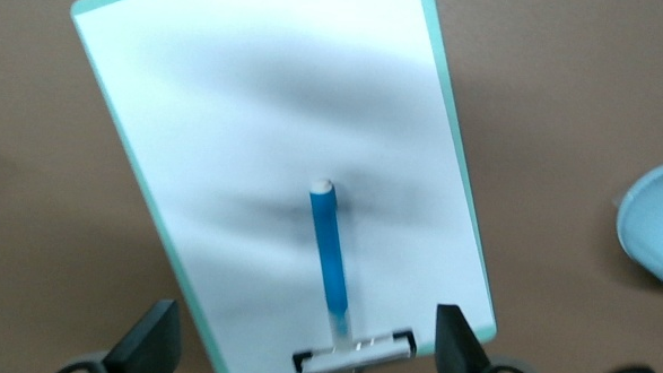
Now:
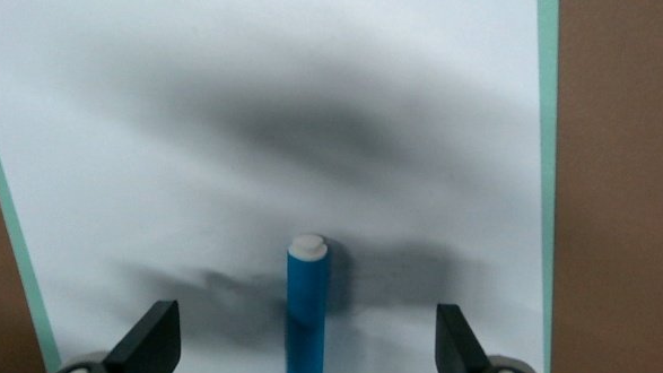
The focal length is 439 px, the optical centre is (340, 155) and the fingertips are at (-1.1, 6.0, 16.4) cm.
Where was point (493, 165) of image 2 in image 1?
[419, 116]
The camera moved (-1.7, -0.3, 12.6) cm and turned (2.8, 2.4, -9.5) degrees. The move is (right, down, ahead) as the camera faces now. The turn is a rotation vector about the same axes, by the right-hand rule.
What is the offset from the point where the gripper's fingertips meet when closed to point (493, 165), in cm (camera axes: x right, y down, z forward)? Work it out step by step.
Same point in image 1: (419, 116)
Lens distortion: small
Without the rotation = (419, 116) rotated by (-2.8, -2.4, 9.5) degrees = (404, 150)
Parallax in x = 404 - 493 = -89 px
Pixels from centre = 404 - 340 = 64 px
Depth = (focal length * move right - pixels from centre * move ahead) / parallax = (439 * (-1.7) - 64 * 12.6) / (-89) = (-746.3 - 806.4) / (-89) = -1552.7 / (-89) = 17.4 cm
Right of the camera = (x - centre x) * depth / focal length = (493 - 340) * 17.4 / 439 = 6.1 cm
Down from the camera = (y - centre y) * depth / focal length = (165 - 155) * 17.4 / 439 = 0.4 cm
From the fingertips = (right, down, depth) - fingertips = (6.1, 0.4, 17.4) - (-1.1, 6.0, 16.4) = (7.2, -5.6, 1.0) cm
If I closed now, would that point be between the fingertips? no
